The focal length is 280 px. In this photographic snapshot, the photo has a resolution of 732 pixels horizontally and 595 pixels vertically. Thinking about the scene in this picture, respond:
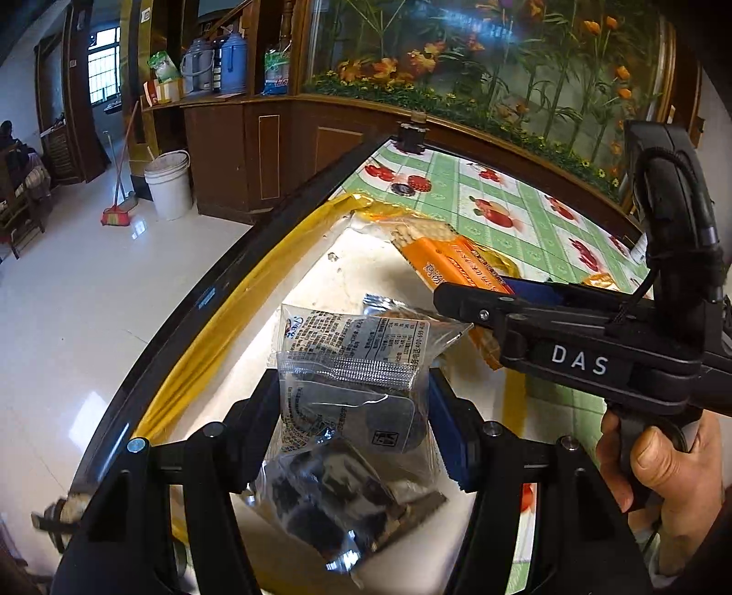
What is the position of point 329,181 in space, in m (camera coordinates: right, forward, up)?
(-0.031, 0.355, 0.160)

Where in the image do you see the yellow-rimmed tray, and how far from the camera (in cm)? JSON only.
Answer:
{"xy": [215, 348], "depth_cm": 15.1}

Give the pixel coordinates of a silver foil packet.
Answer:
[330, 508]

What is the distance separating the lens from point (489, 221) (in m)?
0.37

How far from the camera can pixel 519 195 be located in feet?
1.56

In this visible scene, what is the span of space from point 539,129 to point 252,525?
1513 mm

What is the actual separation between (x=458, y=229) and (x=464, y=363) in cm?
19.8

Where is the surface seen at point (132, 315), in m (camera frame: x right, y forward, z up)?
(-1.006, 1.008, -0.070)

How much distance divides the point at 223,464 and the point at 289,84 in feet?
4.78

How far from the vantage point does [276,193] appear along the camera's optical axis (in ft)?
4.73

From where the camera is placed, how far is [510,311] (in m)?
0.10

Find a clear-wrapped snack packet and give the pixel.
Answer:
(352,366)

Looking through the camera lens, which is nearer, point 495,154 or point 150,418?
point 150,418

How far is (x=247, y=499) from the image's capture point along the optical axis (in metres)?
0.12

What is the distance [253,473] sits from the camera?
0.07 metres

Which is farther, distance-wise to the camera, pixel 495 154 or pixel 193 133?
pixel 193 133

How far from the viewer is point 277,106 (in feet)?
3.52

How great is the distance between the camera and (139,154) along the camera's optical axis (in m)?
1.37

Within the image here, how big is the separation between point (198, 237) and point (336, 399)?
1604mm

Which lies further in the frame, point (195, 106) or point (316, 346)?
point (195, 106)
